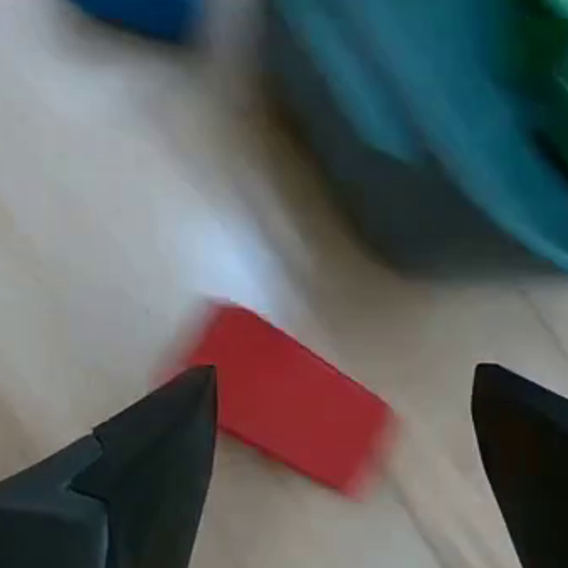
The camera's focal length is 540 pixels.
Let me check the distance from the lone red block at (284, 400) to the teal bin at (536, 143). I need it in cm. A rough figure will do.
12

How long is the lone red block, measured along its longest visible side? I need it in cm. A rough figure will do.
6

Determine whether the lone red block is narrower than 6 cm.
yes

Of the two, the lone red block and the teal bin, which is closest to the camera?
lone red block

